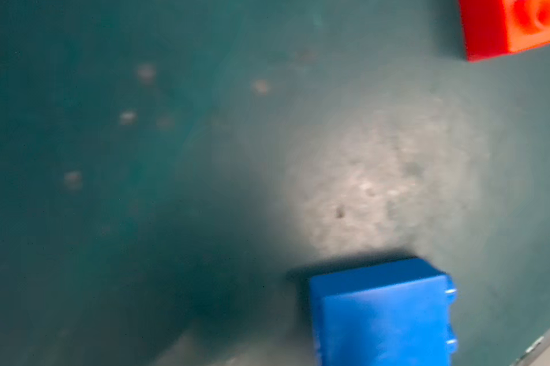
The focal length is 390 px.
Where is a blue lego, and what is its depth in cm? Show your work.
Pixel: (382, 332)
Opposite edges: (314, 341), (448, 317)
Span in the image = sqrt((448 - 314)^2 + (341 - 317)^2) = 136 px
Physical span ≈ 4.0 cm
Distance from the camera = focal length * physical span / span in the image = 390 * 4.0 / 136 = 11.5 cm
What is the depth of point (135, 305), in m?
0.114
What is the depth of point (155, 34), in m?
0.104
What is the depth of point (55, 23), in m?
0.099
